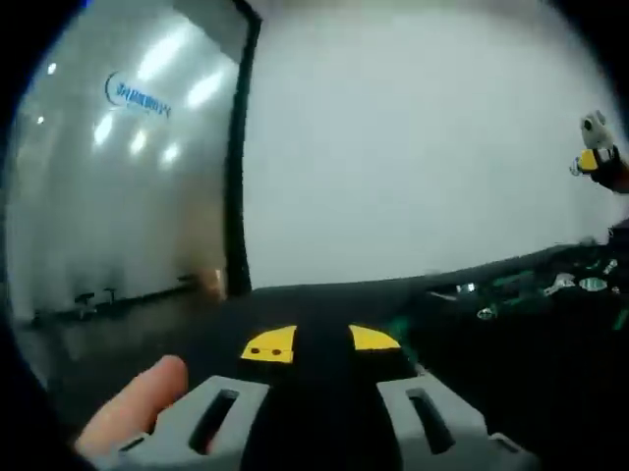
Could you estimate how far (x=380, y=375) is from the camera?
62mm

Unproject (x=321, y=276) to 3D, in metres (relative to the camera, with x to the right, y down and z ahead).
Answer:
(0.010, 0.124, 0.624)

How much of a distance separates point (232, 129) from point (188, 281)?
575mm

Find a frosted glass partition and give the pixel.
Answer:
(118, 167)

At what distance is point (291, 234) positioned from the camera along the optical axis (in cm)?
65.0

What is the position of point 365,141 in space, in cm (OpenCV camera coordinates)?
(14.4, -29.0, 58.9)

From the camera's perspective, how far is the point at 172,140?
16.76 inches

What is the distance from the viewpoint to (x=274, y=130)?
67.4 cm

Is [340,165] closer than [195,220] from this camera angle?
No

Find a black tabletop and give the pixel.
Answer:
(324, 298)

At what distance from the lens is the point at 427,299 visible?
24.4 centimetres

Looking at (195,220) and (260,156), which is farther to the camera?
(260,156)

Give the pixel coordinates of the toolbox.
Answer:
(560, 294)

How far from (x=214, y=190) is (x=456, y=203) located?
0.761 m

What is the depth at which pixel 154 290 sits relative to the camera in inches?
14.62

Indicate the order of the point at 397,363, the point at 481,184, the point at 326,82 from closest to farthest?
the point at 397,363 → the point at 481,184 → the point at 326,82

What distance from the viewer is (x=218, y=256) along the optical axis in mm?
627

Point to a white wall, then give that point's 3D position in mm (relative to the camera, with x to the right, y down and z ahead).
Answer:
(413, 148), at (288, -264, 549)

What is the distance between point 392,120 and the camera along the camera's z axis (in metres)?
0.563

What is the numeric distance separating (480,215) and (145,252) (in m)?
0.907

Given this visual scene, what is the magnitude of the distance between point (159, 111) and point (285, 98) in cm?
47.0
